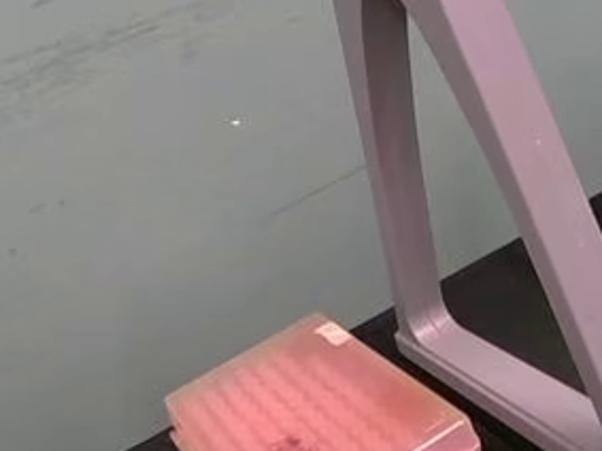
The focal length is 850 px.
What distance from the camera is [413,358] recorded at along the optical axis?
0.406m

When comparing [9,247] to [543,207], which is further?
[9,247]

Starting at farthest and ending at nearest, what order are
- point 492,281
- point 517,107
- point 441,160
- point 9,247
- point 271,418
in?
point 441,160 > point 9,247 > point 492,281 > point 271,418 > point 517,107

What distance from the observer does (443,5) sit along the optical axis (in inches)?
10.70

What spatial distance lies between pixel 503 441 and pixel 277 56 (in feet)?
1.468

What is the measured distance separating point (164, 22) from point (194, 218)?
16.7 cm

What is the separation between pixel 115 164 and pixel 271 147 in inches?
5.41

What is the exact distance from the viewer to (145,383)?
2.474ft

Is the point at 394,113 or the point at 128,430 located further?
the point at 128,430

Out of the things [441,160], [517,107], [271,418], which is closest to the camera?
[517,107]

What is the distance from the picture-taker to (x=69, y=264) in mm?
696

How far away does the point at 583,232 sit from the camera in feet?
0.918

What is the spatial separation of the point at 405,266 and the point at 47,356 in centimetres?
42.6

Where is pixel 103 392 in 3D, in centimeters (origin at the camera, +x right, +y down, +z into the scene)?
(-17.8, 15.0, 74.1)

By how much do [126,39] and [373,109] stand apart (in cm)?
37.3

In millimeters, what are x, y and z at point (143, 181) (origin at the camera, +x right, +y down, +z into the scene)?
(-133, -37, 702)

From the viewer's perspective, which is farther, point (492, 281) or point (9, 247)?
point (9, 247)

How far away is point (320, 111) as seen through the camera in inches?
29.52

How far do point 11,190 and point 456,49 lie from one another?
18.76 inches

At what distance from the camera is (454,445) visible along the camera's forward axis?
282 mm

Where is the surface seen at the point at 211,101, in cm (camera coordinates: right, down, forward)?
(-7.6, -10.4, 70.8)

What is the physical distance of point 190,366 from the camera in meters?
0.766

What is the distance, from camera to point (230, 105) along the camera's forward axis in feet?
2.348
